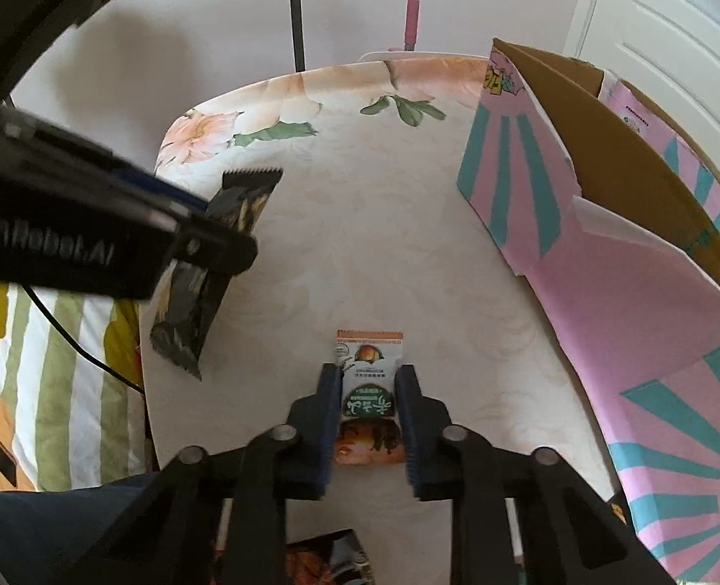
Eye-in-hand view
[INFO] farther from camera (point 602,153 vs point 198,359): point 198,359
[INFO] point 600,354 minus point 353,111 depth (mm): -130
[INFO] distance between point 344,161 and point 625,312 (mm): 185
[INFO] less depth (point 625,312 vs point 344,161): point 625,312
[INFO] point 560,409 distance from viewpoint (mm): 115
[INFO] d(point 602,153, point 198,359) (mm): 180
